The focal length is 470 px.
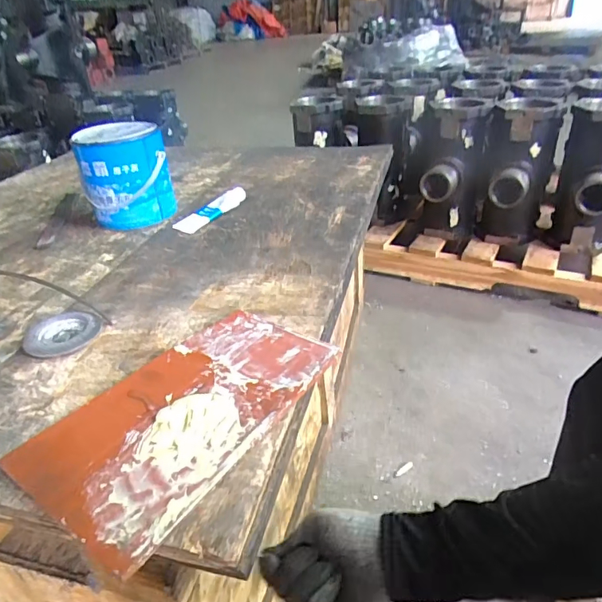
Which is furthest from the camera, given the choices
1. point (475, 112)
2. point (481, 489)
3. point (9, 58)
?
point (9, 58)

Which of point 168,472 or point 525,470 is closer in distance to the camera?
point 168,472

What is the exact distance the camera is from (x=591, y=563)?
1.195 ft

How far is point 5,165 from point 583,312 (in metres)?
1.83

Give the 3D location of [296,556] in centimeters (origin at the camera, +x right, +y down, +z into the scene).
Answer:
(-0.4, 22.9, 42.3)

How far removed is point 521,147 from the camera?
1.38 metres

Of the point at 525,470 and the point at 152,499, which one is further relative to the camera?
the point at 525,470

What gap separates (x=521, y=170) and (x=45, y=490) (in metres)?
1.31

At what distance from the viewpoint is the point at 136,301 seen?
2.115 ft

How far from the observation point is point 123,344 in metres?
0.58

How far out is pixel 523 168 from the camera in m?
1.28

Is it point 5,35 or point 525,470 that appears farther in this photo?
point 5,35

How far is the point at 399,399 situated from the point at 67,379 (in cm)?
79.7

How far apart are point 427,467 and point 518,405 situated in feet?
0.93

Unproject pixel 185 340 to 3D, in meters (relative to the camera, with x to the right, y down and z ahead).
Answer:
(-0.136, 0.047, 0.555)

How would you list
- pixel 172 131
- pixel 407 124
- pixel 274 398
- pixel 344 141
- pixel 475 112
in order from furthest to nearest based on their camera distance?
pixel 172 131 > pixel 344 141 > pixel 407 124 > pixel 475 112 > pixel 274 398

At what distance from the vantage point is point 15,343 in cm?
59.3

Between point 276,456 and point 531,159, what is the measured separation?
1.13 m

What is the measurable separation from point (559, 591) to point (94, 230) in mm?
851

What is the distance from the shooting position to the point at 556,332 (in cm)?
127.9

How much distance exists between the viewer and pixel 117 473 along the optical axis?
0.41 meters

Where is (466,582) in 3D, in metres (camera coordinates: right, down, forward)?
(0.135, 0.229, 0.385)

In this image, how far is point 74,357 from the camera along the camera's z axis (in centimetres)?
55.9
